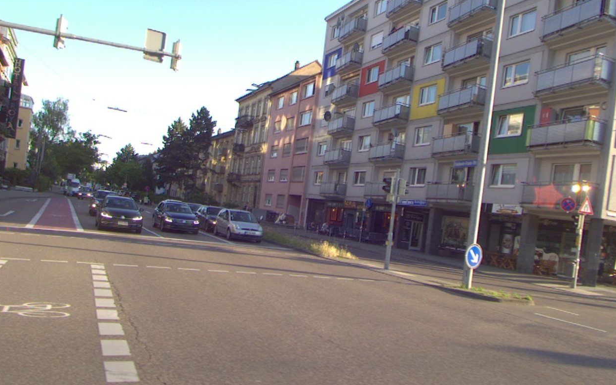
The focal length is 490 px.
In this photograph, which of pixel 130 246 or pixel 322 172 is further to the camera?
pixel 322 172

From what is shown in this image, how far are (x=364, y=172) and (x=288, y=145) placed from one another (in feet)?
55.4

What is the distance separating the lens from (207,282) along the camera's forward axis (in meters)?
9.47

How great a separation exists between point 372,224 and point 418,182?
5984 mm

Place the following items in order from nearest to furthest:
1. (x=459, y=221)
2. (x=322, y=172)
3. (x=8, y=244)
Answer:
(x=8, y=244), (x=459, y=221), (x=322, y=172)

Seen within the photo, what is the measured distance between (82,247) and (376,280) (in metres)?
8.30

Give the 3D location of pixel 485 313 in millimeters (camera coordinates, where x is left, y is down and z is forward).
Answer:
(-3669, 2408, 10105)

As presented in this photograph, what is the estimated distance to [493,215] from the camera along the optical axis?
31.9 m

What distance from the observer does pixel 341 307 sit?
27.8 ft

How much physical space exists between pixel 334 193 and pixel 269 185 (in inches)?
706

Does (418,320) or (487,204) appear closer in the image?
(418,320)

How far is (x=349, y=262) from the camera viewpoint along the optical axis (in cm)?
1870

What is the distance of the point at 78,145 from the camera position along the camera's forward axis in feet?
246

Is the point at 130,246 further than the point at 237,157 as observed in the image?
No

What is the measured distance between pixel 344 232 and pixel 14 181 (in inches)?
1575

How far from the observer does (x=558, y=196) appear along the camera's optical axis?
2375 centimetres

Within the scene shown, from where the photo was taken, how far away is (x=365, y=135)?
136 feet

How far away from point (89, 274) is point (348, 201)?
113 feet

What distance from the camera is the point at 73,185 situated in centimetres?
6817

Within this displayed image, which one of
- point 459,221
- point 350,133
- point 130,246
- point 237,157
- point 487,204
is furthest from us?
point 237,157

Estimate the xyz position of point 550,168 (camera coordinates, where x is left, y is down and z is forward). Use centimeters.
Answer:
(-1266, -118, 2603)

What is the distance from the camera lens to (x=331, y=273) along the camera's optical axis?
1404 cm

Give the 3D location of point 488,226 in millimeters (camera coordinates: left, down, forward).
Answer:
(-11740, 2165, 32061)
